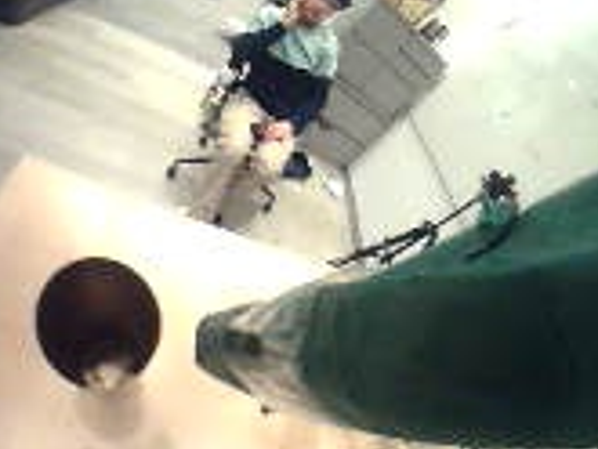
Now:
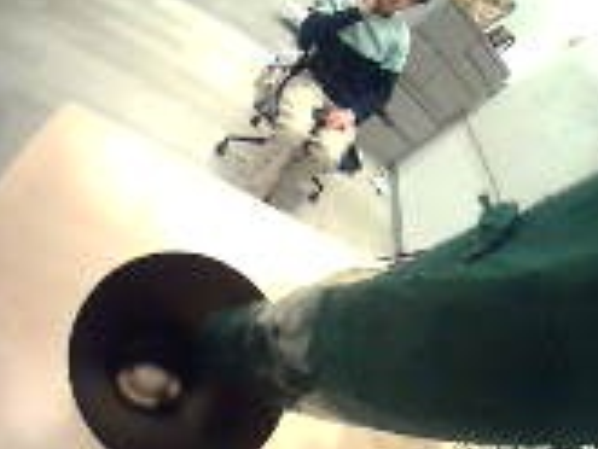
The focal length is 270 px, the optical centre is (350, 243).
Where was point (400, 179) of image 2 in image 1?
[351, 179]
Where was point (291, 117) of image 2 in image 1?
[230, 136]
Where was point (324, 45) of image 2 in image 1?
[256, 61]
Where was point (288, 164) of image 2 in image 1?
[231, 182]
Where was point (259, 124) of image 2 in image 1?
[206, 144]
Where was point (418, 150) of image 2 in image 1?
[365, 149]
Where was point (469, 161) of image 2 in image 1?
[415, 156]
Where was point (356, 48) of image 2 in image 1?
[286, 61]
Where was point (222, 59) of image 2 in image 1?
[167, 84]
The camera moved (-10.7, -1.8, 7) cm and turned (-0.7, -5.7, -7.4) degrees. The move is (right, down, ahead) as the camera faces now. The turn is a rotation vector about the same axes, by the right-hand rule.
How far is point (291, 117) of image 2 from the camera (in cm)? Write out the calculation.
In image 1: (230, 136)
Lens distortion: too large to triangulate
Depth by eye: about 102.3 cm
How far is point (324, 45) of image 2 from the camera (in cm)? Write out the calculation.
In image 1: (256, 61)
Lens distortion: too large to triangulate
Depth by eye: about 105.2 cm
